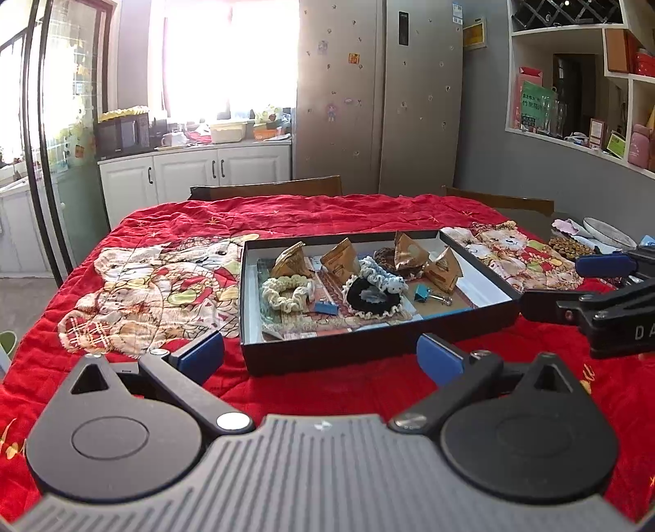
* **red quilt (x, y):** (286, 213)
